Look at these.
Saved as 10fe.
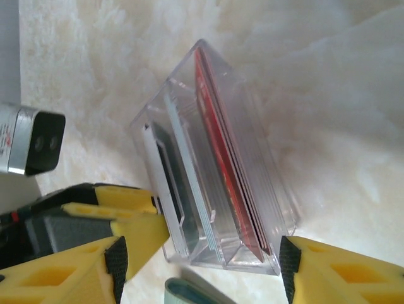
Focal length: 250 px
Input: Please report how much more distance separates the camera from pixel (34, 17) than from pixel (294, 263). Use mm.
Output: 348 millimetres
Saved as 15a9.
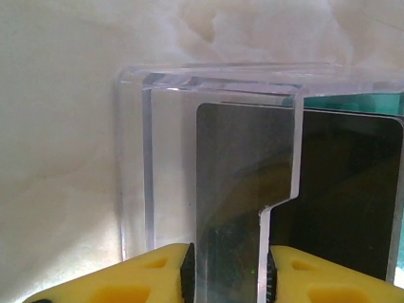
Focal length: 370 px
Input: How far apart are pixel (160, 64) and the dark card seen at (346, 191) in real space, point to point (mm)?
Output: 60 millimetres
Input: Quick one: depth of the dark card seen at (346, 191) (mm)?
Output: 91 millimetres
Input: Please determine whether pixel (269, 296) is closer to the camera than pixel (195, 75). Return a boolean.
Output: true
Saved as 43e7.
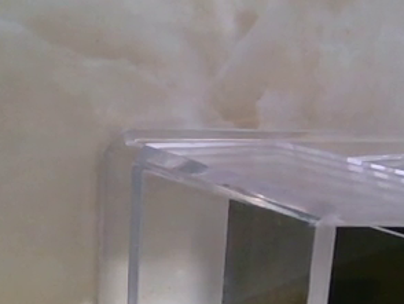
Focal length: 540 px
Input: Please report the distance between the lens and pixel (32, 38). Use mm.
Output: 89 millimetres
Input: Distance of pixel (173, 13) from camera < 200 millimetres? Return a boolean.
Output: true
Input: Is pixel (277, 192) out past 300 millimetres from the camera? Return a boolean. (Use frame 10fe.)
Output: false
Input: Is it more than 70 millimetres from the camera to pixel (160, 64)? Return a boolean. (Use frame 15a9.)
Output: true
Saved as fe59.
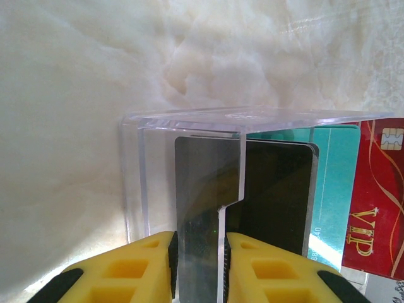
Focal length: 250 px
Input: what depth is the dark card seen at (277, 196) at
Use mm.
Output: 91 millimetres
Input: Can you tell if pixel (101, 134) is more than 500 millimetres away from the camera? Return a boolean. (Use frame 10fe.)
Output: false
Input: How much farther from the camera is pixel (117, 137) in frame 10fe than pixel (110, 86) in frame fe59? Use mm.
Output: 194 millimetres
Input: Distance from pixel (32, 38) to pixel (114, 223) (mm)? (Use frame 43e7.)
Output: 37 millimetres
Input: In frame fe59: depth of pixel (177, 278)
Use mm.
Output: 97 millimetres
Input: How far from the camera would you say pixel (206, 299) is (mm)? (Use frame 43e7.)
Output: 111 millimetres
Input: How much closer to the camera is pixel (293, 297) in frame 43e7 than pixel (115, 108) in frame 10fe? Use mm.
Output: 207 millimetres
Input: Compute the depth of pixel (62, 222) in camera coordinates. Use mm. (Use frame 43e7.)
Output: 97 millimetres
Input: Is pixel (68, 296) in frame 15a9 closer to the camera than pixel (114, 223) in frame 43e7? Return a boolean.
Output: true
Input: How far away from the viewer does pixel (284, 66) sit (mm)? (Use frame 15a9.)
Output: 135 millimetres
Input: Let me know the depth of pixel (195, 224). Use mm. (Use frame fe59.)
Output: 89 millimetres
